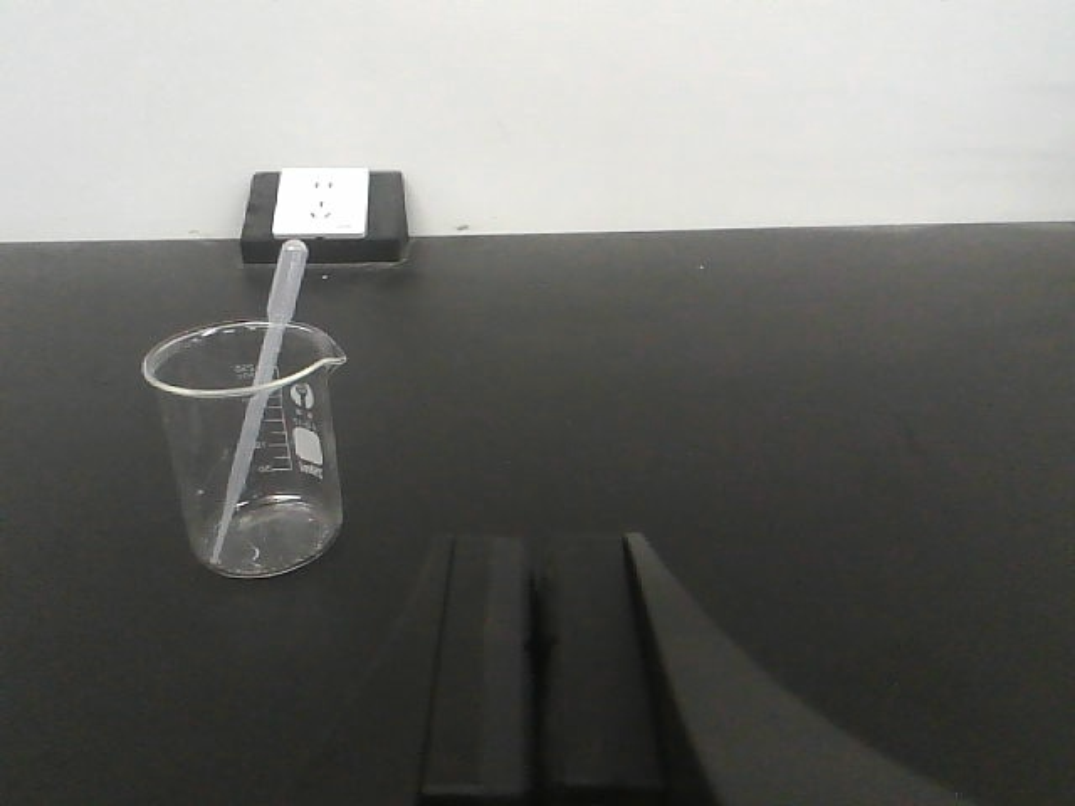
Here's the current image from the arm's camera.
Q1. If I add a logo on one half, which half keeps it off the wall socket, right or left?
A1. right

Q2. If this scene were split into depth-ordered layers for compositing, would the layer for the wall socket sit above the layer for the pipette?
A2. no

Q3. The pipette lands on which side, right or left, if the image is flipped side-to-side?
A3. right

Q4. If the pipette were put where the wall socket is and the wall socket where the pipette is, would the wall socket be moving away from the camera?
A4. no

